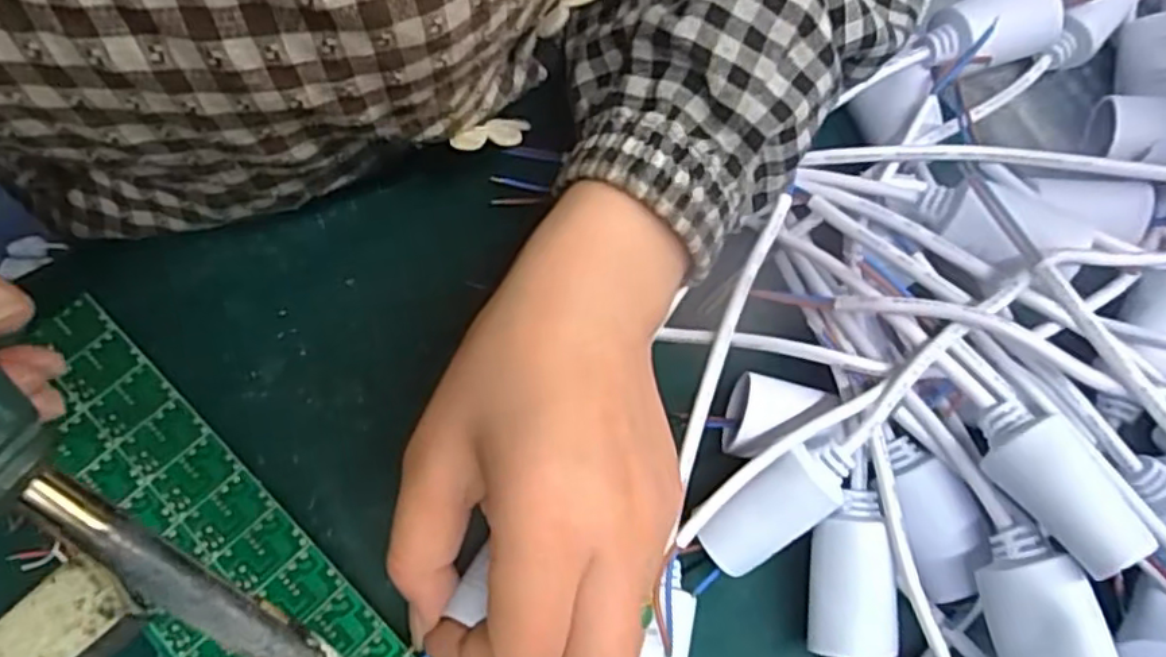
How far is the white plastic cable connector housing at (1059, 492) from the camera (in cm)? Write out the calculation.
Edges: (988, 409), (1142, 562)
Actual size ~ 6.0 cm
Size in the image = sqrt((1142 - 988)**2 + (562 - 409)**2) = 217 px
Focal length ~ 790 px
Depth = focal length * actual size / size in the image = 790 * 6.0 / 217 = 21.8 cm
